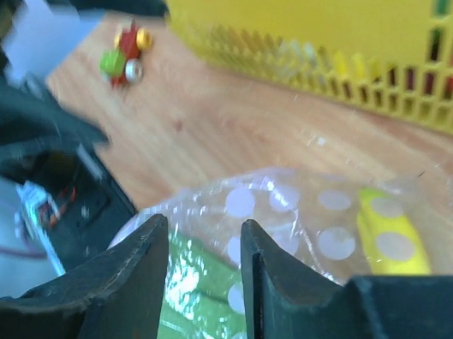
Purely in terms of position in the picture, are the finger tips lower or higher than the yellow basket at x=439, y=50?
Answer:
lower
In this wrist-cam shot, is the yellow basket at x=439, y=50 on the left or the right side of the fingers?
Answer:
right
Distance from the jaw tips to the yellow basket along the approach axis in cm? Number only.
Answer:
14.3
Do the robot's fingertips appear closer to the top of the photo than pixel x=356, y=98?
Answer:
no
